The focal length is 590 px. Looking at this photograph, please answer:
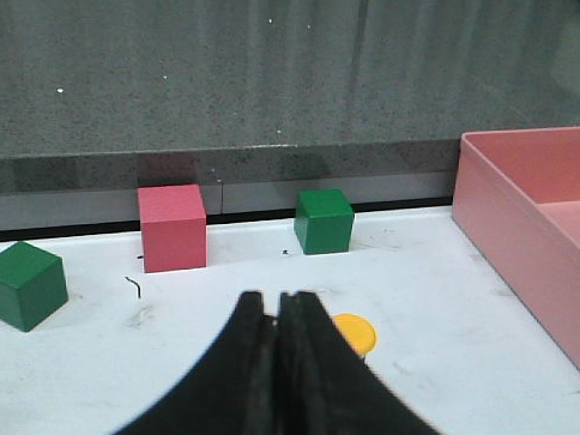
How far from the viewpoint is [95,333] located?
496 mm

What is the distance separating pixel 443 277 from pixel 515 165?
0.180 meters

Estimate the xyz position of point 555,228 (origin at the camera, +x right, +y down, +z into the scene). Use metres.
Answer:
(0.224, 0.009, 0.502)

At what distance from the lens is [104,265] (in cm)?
56.6

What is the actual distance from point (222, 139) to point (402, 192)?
0.721 feet

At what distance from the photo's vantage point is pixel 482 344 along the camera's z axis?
52.0 centimetres

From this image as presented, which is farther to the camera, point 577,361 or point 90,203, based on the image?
point 90,203

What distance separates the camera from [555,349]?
0.520m

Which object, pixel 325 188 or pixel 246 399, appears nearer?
pixel 246 399

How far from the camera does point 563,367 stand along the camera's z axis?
504 mm

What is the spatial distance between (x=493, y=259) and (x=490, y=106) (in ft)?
0.729

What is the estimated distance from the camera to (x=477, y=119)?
69.5cm

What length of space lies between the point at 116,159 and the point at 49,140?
0.069 m

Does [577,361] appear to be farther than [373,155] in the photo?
No

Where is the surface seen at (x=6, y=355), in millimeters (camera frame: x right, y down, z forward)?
(-224, 108, 469)

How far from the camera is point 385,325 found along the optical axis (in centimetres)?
52.9

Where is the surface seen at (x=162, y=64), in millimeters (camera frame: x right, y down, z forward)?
(-165, -198, 754)

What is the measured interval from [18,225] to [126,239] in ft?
0.342

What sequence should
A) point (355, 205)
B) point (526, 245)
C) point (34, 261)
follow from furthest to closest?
point (355, 205)
point (526, 245)
point (34, 261)

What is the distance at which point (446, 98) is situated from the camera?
2.424 feet

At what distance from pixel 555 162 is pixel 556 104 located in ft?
0.338

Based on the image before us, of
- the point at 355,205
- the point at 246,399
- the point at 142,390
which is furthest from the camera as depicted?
the point at 355,205

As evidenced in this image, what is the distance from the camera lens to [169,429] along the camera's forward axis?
0.069m
